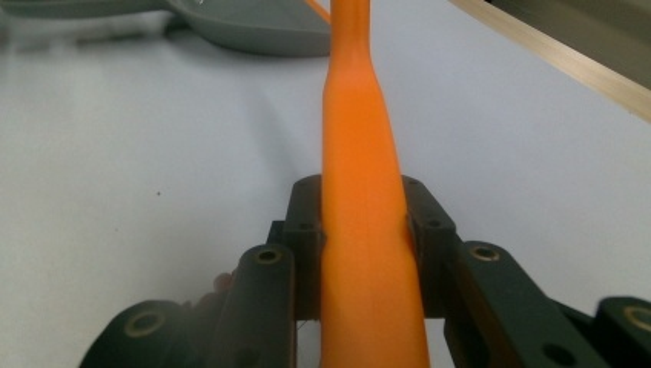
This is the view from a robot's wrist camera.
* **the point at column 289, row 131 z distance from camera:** 22 cm.
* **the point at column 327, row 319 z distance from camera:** 7 cm.
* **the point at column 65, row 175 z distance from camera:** 18 cm.
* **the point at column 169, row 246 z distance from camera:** 16 cm.
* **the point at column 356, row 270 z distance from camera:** 7 cm.
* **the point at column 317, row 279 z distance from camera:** 8 cm.
